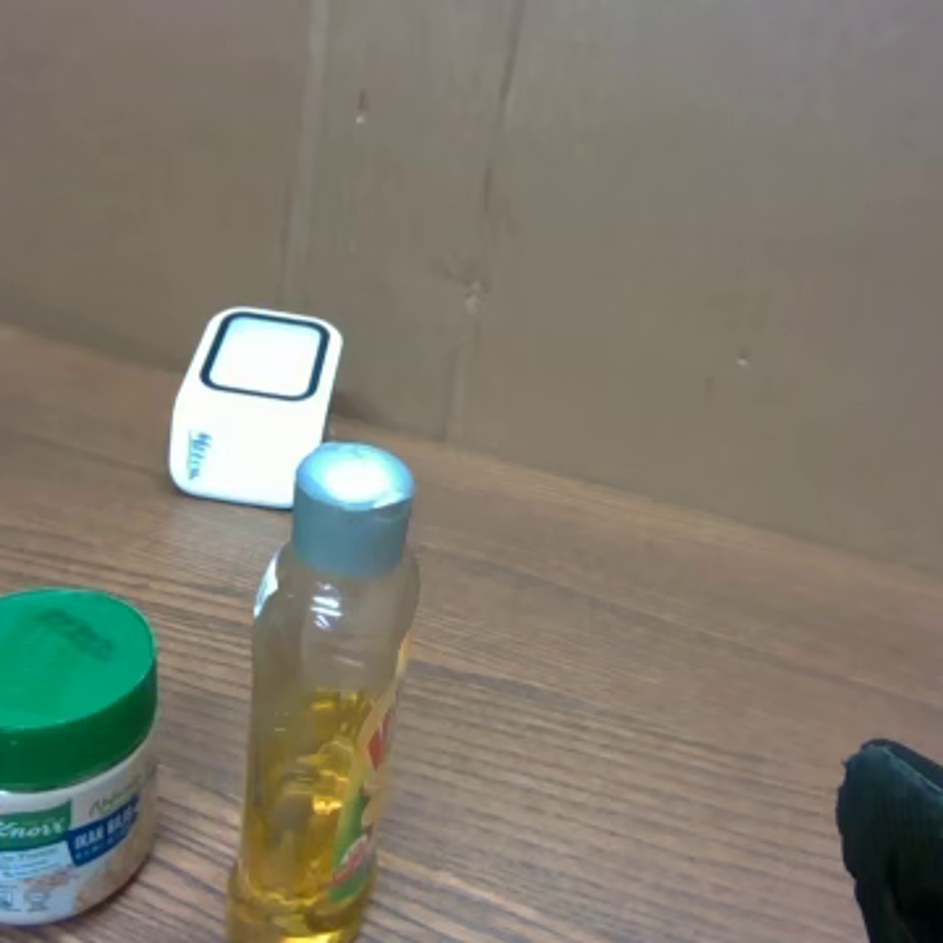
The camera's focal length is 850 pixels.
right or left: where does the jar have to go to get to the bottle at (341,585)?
right
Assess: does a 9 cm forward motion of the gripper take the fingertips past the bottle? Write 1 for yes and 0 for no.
0
